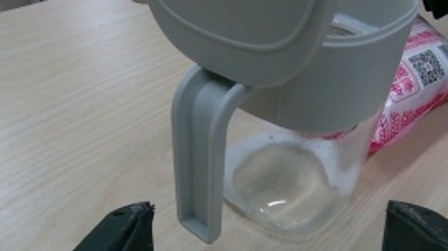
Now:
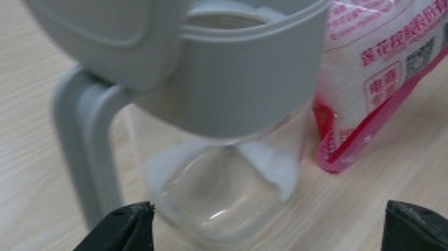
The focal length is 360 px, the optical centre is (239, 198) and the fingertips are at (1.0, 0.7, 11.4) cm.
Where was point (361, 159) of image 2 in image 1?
[413, 157]
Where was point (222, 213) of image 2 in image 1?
[289, 206]
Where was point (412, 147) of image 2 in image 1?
out of view
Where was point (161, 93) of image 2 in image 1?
[272, 91]
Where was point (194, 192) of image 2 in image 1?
[260, 185]
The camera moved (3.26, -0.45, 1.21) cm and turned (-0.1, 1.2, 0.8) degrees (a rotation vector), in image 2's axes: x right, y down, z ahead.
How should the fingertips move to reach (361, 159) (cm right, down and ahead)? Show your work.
Same point in image 1: (413, 157)
Lens distortion: small
With the camera's turn undone = (413, 157) rotated by (0.1, -1.2, -0.8) degrees = (403, 154)
Parallax in x = 403 − 361 = 42 px
Pixels from centre = 403 − 239 = 164 px
Depth = (focal length × move right − pixels from centre × move ahead) ÷ parallax = (360 × 3.26 − 164 × 1.21) ÷ 42 = (1173.6 − 198.44) ÷ 42 = 975.16 ÷ 42 = 23.2 cm
Right of the camera = (x − centre x) × depth ÷ focal length = (361 − 239) × 23.2 ÷ 360 = 7.9 cm
Down from the camera = (y − centre y) × depth ÷ focal length = (159 − 198) × 23.2 ÷ 360 = -2.5 cm
From the fingertips = (right, down, depth) − fingertips = (7.9, -2.5, 23.2) − (1.0, 0.7, 11.4) = (6.9, -3.2, 11.8) cm
Would the fingertips close on that exact spot? no
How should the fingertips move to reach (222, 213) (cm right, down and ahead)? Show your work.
Same point in image 1: (289, 206)
Lens distortion: small
With the camera's turn undone = (289, 206) rotated by (0.1, -1.2, -0.8) degrees = (281, 205)
Parallax in x = 281 − 222 = 59 px
Pixels from centre = 281 − 239 = 42 px
Depth = (focal length × move right − pixels from centre × move ahead) ÷ parallax = (360 × 3.26 − 42 × 1.21) ÷ 59 = (1173.6 − 50.82) ÷ 59 = 1122.78 ÷ 59 = 19.0 cm
Right of the camera = (x − centre x) × depth ÷ focal length = (222 − 239) × 19.0 ÷ 360 = -0.9 cm
Down from the camera = (y − centre y) × depth ÷ focal length = (213 − 198) × 19.0 ÷ 360 = 0.8 cm
From the fingertips = (right, down, depth) − fingertips = (-0.9, 0.8, 19.0) − (1.0, 0.7, 11.4) = (-1.9, 0.1, 7.6) cm
Would the fingertips close on that exact spot? no
